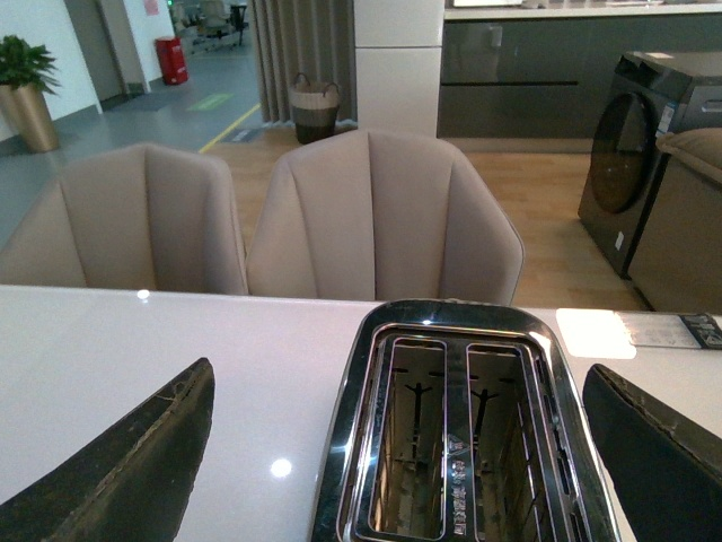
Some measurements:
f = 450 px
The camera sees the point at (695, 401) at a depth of 52.6 centimeters.
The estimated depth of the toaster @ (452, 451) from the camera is 25.5 centimeters.
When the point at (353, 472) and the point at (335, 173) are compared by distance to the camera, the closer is the point at (353, 472).
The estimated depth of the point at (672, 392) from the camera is 53.8 centimeters.
